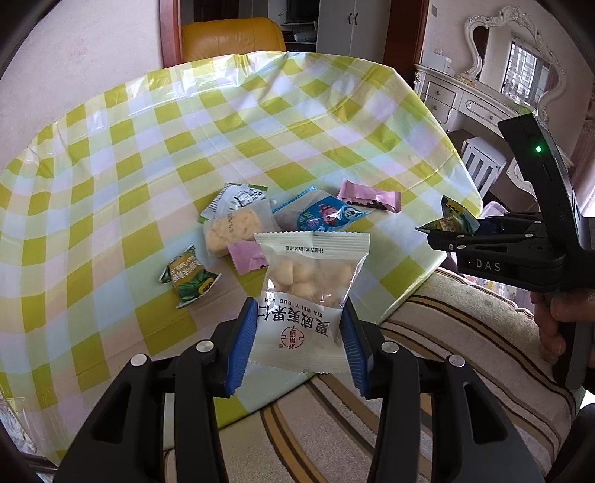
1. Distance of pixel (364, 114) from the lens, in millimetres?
The camera is 403 mm from pixel (364, 114).
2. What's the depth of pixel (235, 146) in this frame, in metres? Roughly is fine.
The camera is 0.37 m from pixel (235, 146).
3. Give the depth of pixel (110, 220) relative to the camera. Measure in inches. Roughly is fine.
About 10 in.
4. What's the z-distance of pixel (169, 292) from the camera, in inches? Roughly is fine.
Around 8 in.
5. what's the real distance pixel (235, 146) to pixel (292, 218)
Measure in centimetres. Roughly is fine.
Estimated: 24 cm.
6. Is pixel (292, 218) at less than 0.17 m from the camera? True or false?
false
